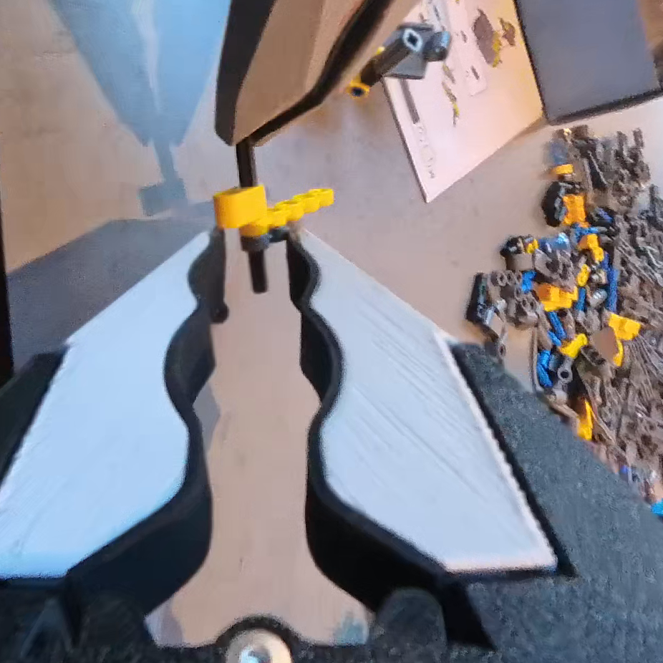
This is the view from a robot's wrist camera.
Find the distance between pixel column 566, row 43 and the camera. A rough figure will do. 31 centimetres.
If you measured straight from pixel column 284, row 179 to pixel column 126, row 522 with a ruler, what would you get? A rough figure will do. 15 centimetres.
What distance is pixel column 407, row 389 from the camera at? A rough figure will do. 9 centimetres.
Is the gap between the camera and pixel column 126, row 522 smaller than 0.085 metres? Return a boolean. True
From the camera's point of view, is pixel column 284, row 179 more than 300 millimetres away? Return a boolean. False
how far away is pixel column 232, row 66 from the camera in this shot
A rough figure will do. 11 centimetres.
